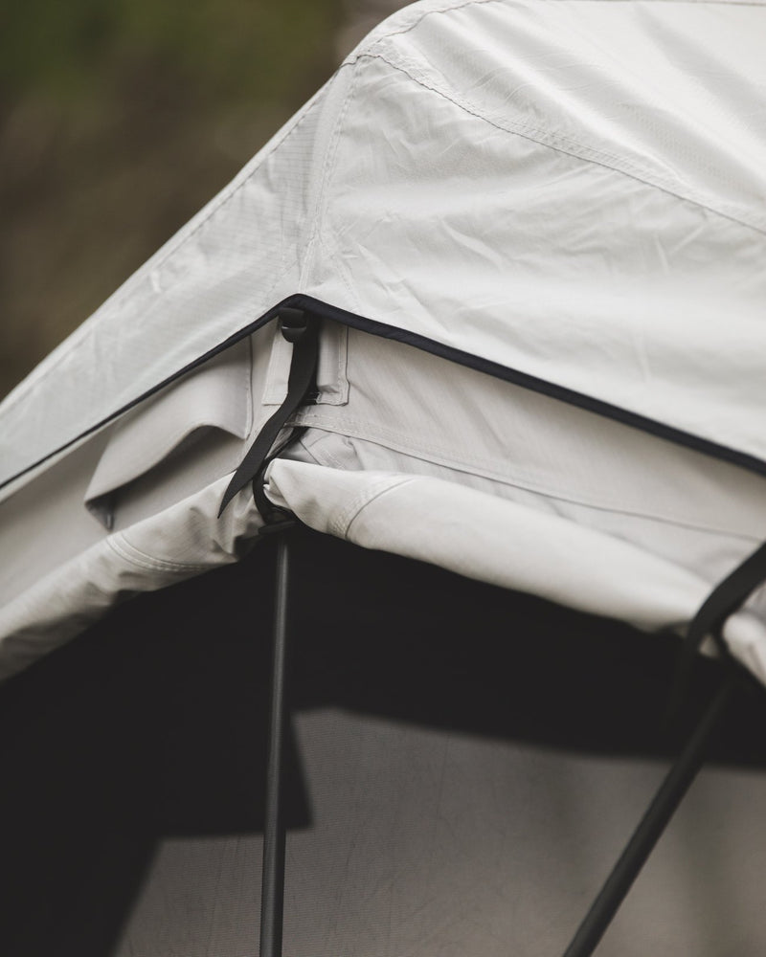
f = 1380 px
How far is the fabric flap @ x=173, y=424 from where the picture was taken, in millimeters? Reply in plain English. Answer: The fabric flap @ x=173, y=424 sits about 1207 mm away.
